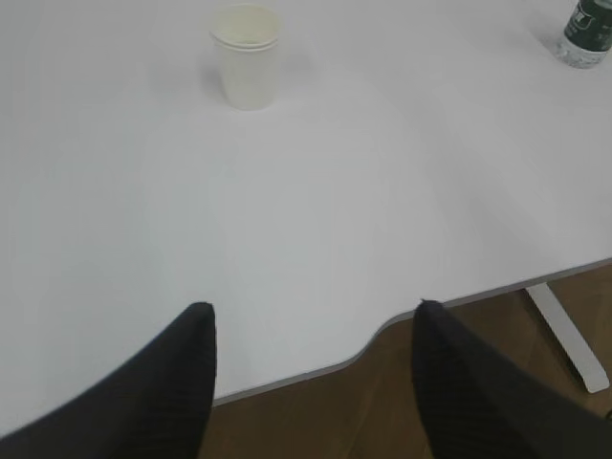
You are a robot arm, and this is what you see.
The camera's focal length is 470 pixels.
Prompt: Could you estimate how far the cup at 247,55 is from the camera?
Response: About 45.1 centimeters

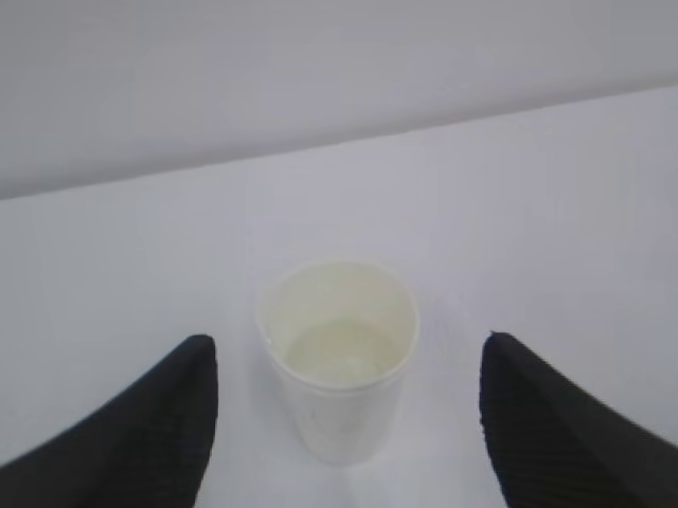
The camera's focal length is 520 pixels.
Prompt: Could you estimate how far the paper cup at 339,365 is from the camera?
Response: About 32.3 centimeters

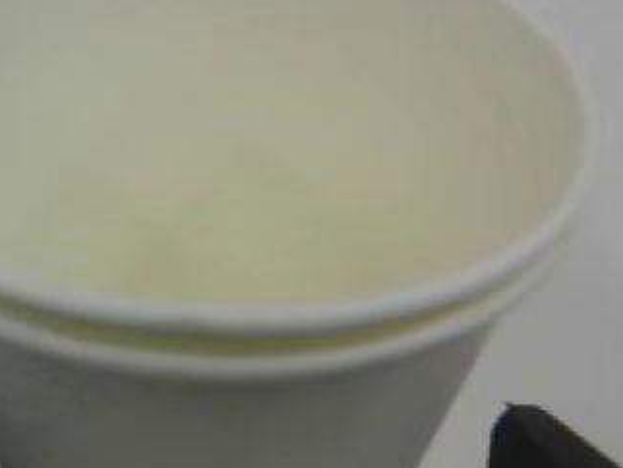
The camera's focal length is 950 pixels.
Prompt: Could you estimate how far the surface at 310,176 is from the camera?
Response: About 14.2 centimeters

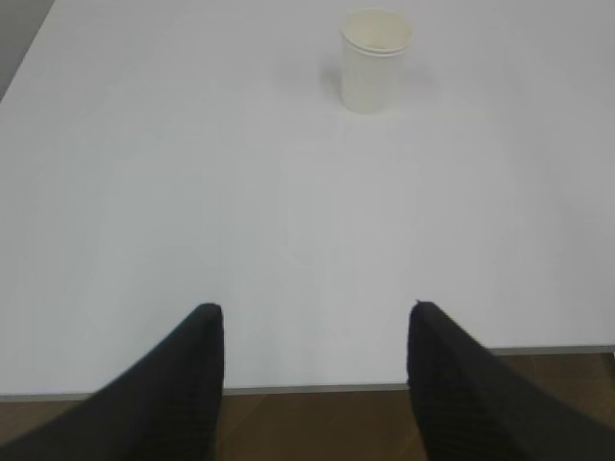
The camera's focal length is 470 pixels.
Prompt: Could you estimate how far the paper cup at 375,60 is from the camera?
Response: About 45.6 centimeters

